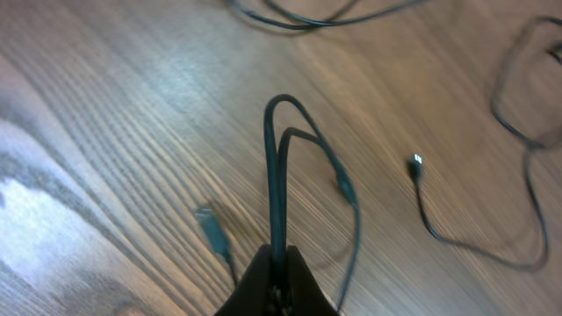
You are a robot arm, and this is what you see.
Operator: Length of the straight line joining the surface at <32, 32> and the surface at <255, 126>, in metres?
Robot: 0.175 metres
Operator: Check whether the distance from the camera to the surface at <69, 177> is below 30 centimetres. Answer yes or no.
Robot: Yes
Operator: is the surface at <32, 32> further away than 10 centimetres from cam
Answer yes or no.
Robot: Yes
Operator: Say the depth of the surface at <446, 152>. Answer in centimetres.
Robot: 28.0 centimetres
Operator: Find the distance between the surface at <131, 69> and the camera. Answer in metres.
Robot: 0.219 metres
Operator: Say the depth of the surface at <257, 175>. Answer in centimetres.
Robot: 24.0 centimetres
